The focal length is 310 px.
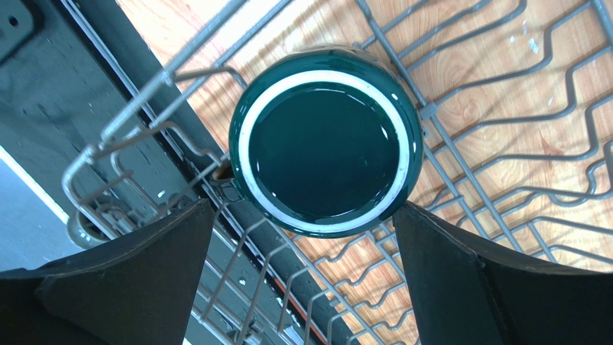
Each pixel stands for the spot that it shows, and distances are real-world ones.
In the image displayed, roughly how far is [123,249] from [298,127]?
0.073 meters

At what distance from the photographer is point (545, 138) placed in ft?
0.672

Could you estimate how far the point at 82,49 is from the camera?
216mm

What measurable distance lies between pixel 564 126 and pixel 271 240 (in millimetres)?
226

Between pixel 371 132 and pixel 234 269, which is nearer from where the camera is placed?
pixel 371 132

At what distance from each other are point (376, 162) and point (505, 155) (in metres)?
0.136

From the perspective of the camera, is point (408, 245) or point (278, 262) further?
point (278, 262)

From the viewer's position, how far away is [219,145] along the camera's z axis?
23.5 centimetres

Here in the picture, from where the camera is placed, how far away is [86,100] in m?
0.229

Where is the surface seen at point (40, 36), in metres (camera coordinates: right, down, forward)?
(-0.184, -0.095, 0.215)

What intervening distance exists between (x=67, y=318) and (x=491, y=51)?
0.759 feet

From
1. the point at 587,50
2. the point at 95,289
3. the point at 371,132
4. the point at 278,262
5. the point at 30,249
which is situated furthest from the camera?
the point at 30,249

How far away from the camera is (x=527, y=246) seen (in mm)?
236

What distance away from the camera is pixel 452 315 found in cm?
8.9

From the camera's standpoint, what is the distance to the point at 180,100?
0.210 m

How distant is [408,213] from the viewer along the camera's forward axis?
12.6 centimetres

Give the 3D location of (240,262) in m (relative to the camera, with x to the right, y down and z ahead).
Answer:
(-0.055, 0.080, 0.273)
